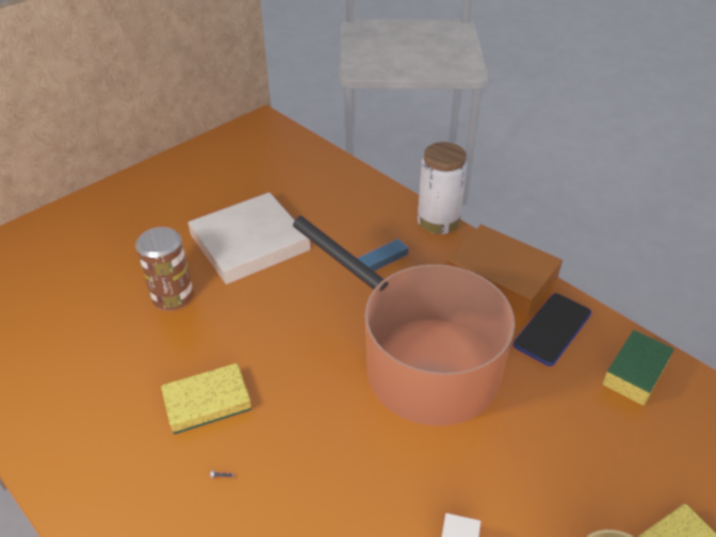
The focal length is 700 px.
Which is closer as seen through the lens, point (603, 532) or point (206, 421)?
point (603, 532)

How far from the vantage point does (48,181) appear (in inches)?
50.34

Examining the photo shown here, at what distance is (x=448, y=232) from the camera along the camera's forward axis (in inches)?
48.27

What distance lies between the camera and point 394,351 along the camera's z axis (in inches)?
40.69

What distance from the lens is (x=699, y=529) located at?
809mm

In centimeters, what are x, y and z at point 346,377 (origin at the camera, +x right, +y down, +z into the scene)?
(-1.6, 15.7, 100.3)

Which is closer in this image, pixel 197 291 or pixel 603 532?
pixel 603 532

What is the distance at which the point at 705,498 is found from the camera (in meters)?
0.863

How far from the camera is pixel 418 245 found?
3.973ft

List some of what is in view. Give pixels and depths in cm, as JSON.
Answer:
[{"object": "sponge", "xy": [206, 399], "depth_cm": 94.7}, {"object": "can", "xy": [165, 267], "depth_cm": 103.6}, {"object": "box", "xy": [508, 266], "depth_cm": 111.2}, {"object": "block", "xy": [385, 255], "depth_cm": 116.7}]

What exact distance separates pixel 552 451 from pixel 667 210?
1.656m

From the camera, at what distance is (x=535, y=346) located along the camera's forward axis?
1033 millimetres

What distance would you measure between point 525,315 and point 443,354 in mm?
157

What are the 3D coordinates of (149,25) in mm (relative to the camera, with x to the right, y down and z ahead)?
(-375, -438, 1264)

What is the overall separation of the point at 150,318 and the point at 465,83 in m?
1.282

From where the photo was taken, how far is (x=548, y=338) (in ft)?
3.427

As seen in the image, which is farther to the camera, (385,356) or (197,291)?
(197,291)

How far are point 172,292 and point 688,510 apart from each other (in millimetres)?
765
